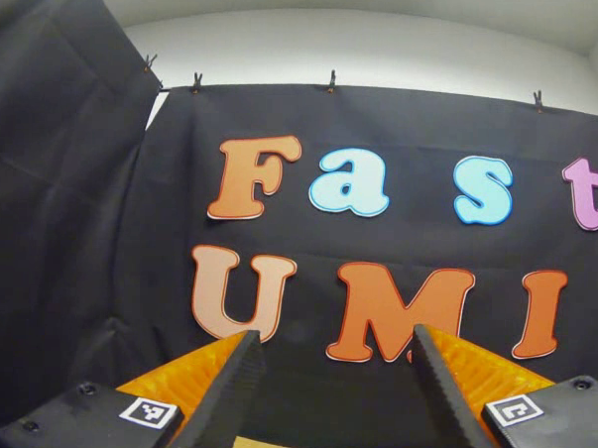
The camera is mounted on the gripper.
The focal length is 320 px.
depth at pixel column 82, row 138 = 0.678 m
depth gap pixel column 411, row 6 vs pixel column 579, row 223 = 1.089 m
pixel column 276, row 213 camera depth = 0.784 m
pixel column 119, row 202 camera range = 0.827 m
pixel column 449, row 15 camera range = 1.623 m
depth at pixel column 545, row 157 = 0.656 m
